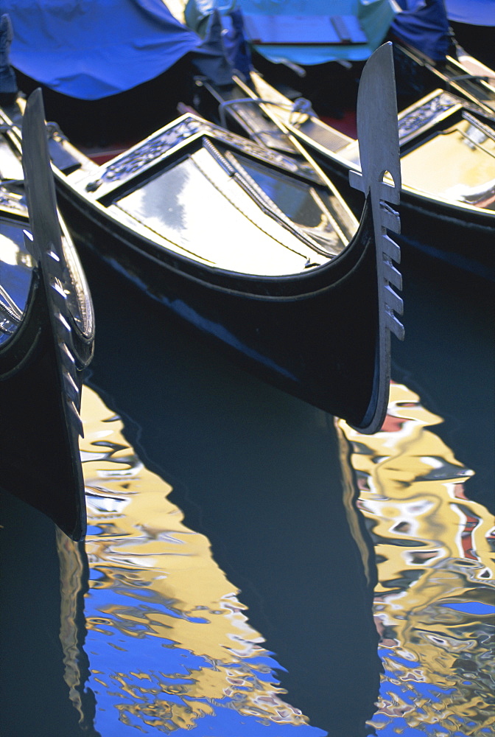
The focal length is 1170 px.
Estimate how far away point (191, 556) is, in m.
4.29
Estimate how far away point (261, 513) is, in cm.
446.7
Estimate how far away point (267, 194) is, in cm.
527.4
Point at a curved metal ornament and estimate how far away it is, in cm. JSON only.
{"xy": [55, 288], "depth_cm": 362.5}
